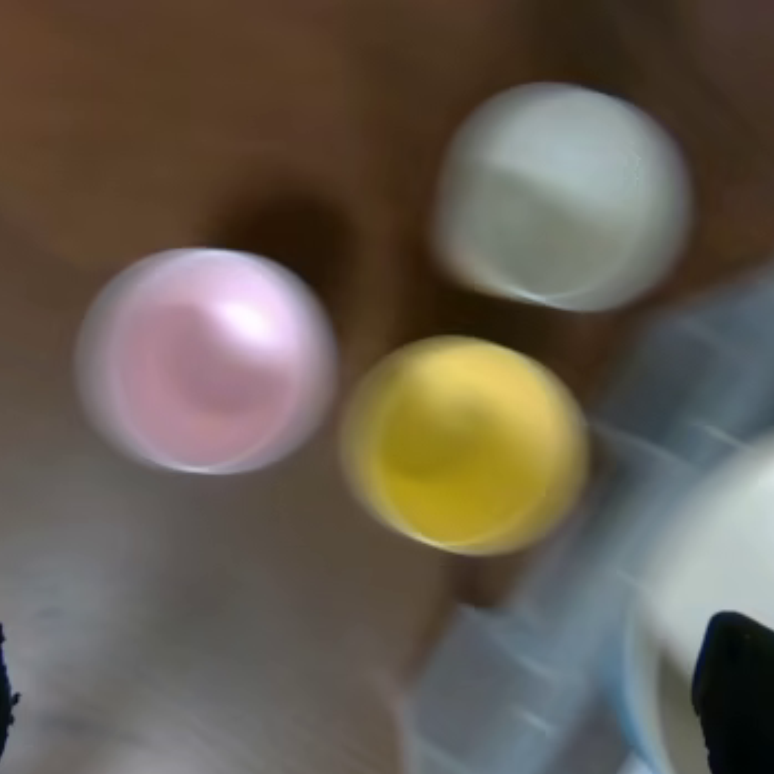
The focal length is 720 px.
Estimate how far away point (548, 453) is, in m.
0.270
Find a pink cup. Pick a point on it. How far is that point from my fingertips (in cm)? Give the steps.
Where the fingertips would meet: pixel (331, 655), depth ≈ 9.5 cm
Pink cup: pixel (207, 335), depth ≈ 26.5 cm
Ahead = object depth - fingertip depth = 26.5 - 9.5 = 17.0 cm
Right of the fingertips ≈ -4.7 cm
Down from the fingertips ≈ -5.8 cm
Distance = √(ahead² + right² + down²) = √(17.0² + (-4.7)² + (-5.8)²) = 18.6 cm
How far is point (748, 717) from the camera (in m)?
0.083
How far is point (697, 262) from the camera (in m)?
0.350
